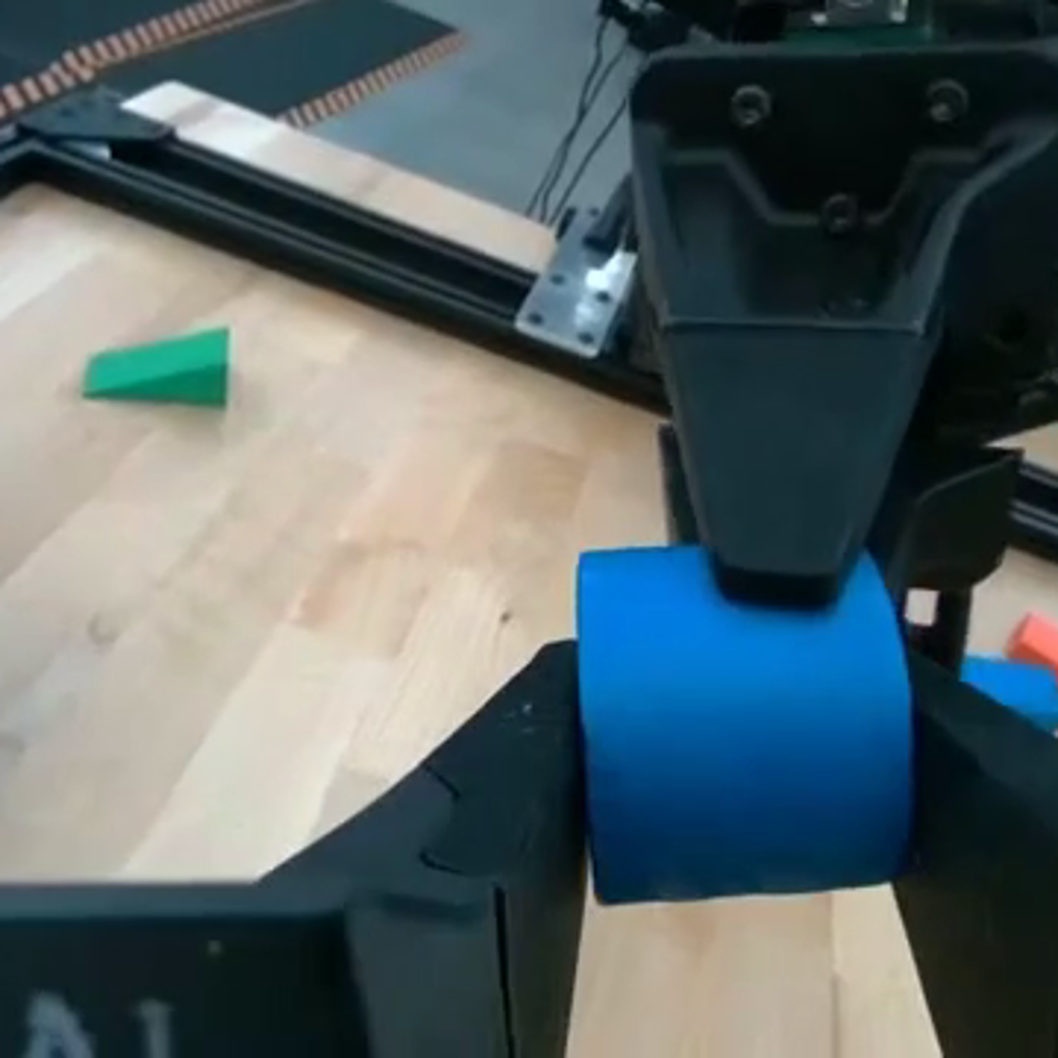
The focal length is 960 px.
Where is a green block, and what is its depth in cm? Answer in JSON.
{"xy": [171, 371], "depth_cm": 42.7}
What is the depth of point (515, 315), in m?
0.55
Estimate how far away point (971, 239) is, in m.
0.12
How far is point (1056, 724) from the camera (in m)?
0.45
